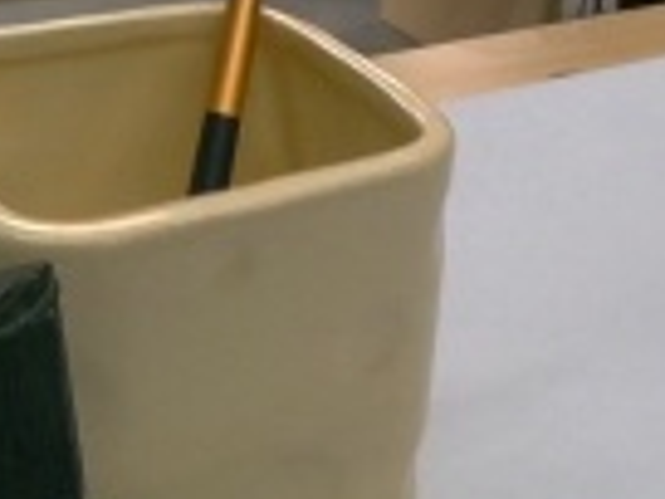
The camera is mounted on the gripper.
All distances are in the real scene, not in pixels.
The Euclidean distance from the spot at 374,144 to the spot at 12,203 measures 3.0 in.
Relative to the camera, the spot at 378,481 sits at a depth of 8.2 in.
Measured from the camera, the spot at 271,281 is 6.6 in away.
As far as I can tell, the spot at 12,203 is 8.9 in from the camera.
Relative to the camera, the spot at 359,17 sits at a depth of 97.5 in.
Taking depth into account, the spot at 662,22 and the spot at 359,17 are 74.7 in apart.
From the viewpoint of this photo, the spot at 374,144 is 8.0 in away.
